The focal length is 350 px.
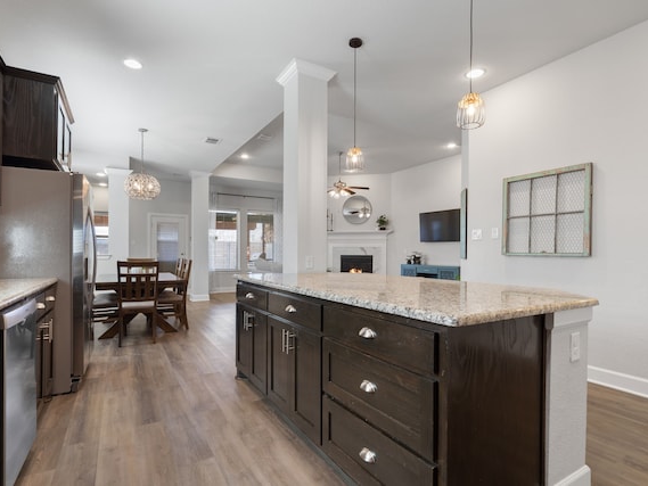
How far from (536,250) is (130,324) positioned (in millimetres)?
5235

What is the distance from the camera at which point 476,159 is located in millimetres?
3798

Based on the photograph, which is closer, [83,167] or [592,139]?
[592,139]

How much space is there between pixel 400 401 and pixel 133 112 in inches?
174

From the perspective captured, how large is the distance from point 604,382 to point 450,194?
4.28 meters

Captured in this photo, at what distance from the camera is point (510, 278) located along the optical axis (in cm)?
348

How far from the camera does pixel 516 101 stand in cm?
344

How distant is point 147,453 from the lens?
1879 millimetres

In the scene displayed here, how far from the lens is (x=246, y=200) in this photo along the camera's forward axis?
8.87 m

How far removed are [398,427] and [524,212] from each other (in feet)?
9.32

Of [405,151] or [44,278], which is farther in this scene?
[405,151]

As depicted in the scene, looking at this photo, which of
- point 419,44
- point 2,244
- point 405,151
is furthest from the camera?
point 405,151

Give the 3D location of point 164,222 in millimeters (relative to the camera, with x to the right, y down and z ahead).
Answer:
(-3631, -469, 8014)

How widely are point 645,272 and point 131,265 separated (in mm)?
4708

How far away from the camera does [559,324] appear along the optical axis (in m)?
1.40

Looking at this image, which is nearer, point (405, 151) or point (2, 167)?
point (2, 167)

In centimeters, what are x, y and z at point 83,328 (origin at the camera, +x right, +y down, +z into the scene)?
(-189, 67, 277)

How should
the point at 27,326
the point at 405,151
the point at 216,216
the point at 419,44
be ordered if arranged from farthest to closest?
the point at 216,216 > the point at 405,151 > the point at 419,44 > the point at 27,326

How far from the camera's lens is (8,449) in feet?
4.63

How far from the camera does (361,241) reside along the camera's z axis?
26.4 feet

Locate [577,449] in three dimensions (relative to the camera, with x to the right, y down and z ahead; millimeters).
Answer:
(1101, 893, 1522)

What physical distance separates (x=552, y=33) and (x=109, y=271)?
7.35 m

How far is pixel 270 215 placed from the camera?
923cm
